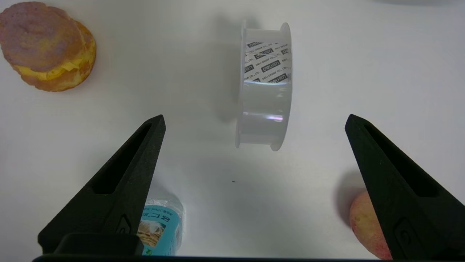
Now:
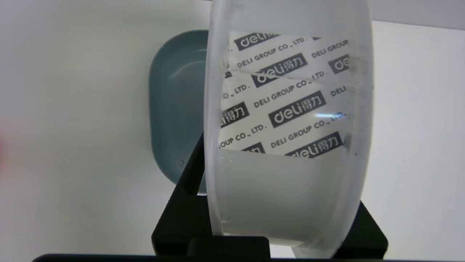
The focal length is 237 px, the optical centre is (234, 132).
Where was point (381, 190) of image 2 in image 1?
out of view
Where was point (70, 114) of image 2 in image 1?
out of view
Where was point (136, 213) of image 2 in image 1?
[330, 17]
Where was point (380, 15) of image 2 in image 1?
out of view
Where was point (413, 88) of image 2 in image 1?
out of view
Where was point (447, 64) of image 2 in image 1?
out of view
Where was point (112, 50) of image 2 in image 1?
out of view
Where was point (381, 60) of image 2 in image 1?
out of view
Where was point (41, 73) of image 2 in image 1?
out of view
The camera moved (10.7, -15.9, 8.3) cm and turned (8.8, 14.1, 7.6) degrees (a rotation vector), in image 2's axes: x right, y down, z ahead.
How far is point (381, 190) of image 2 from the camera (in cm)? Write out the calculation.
In image 1: out of view, so can't triangulate
Estimated depth ≈ 26.6 cm
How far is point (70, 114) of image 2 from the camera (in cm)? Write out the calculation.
In image 1: out of view, so can't triangulate
Estimated depth ≈ 19.3 cm
